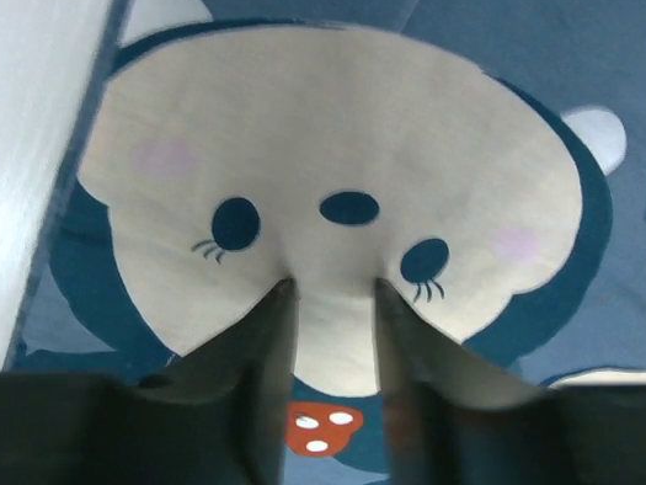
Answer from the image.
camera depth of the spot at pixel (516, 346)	0.164 m
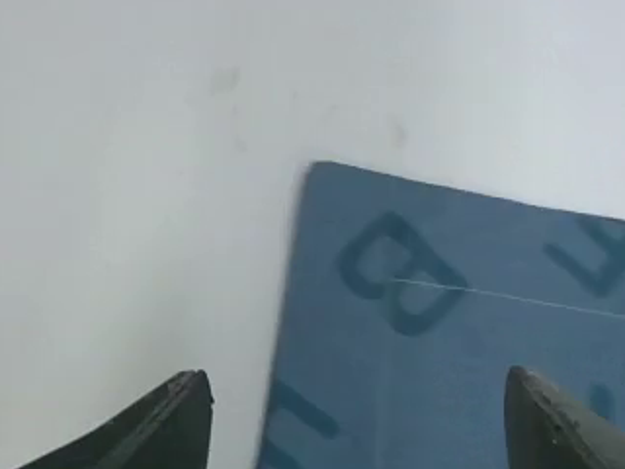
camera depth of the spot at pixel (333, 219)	0.359 m
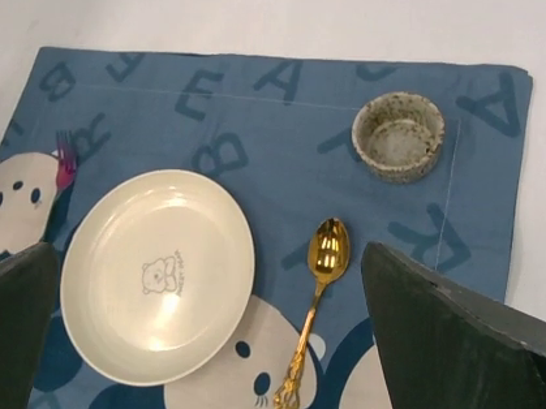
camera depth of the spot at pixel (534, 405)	0.076 m
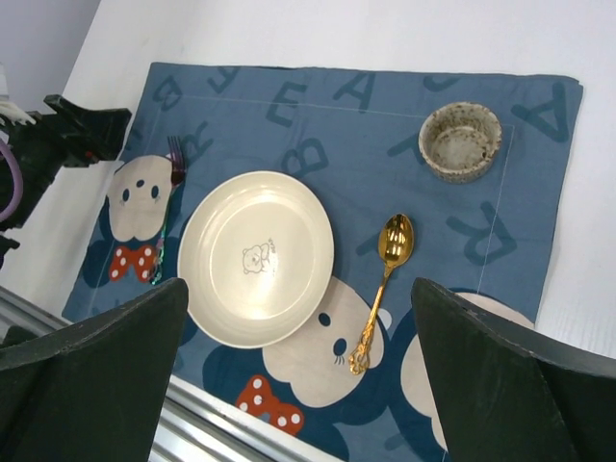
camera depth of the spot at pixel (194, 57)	0.569 m
